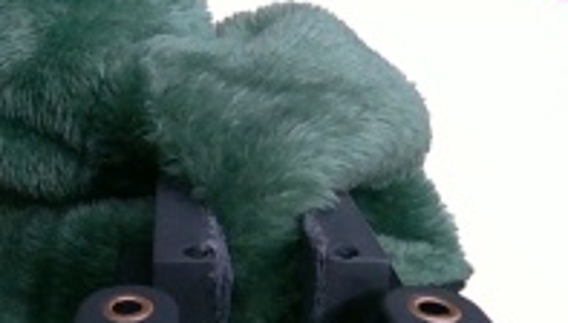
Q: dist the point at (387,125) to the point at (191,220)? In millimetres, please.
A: about 35 millimetres
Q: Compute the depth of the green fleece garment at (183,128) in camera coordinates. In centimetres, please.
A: about 10 centimetres
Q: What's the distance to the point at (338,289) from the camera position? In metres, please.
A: about 0.08 metres
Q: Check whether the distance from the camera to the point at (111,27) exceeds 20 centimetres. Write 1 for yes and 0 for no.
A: 0
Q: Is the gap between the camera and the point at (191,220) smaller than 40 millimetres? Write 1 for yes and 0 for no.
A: 0
